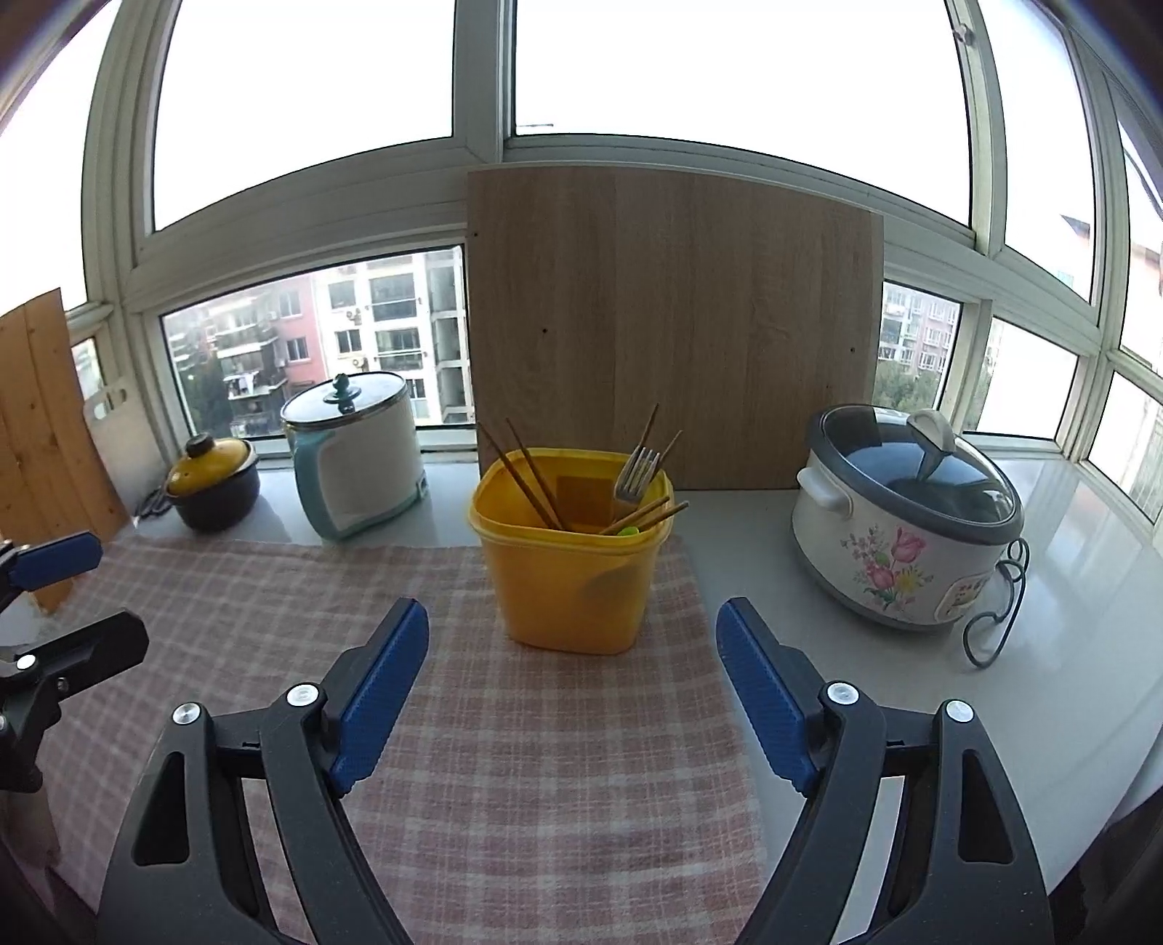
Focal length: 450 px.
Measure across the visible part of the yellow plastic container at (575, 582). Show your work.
Physical size ≈ 17.3 cm
Edge pixels: (558, 651), (576, 449)
Size in the image = √((576 - 558)² + (651 - 449)²) = 203 px
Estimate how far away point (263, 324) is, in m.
0.59
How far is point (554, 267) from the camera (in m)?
0.47
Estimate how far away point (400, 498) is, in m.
0.53
